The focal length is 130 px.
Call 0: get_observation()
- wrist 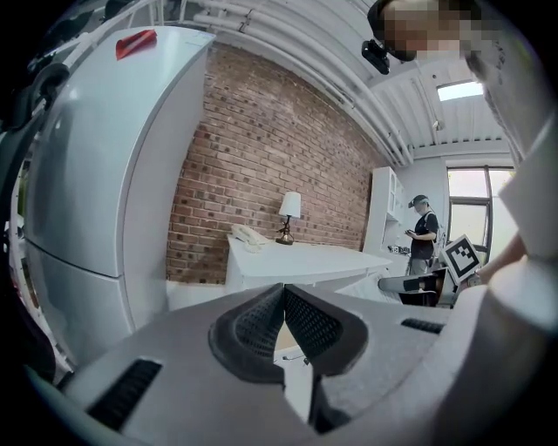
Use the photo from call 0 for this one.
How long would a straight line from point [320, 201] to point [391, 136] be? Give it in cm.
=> about 176.6 centimetres
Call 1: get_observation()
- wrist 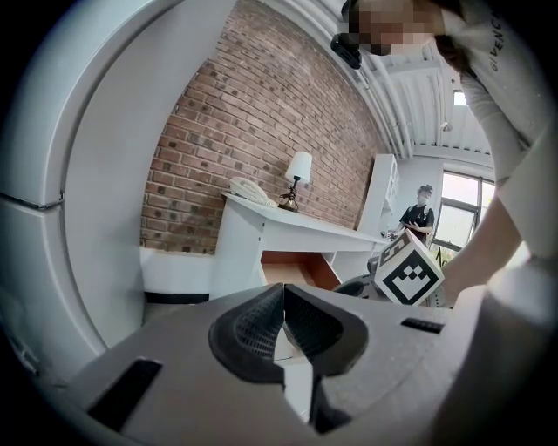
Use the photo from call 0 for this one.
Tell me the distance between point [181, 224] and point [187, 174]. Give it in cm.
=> about 31.6 centimetres
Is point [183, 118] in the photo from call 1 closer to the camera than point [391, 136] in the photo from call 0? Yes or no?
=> yes
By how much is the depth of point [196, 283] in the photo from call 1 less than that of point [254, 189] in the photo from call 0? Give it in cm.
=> 25.1 centimetres
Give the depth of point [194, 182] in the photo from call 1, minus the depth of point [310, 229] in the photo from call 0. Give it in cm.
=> -61.2 centimetres
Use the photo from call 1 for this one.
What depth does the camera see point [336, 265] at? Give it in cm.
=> about 91.7 centimetres
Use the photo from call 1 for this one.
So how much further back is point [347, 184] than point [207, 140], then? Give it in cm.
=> about 77.5 centimetres
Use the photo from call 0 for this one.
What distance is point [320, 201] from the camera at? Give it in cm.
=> about 122.8 centimetres
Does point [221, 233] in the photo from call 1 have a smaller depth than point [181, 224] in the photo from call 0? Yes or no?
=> yes
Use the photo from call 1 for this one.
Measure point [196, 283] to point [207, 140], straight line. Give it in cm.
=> about 80.6 centimetres
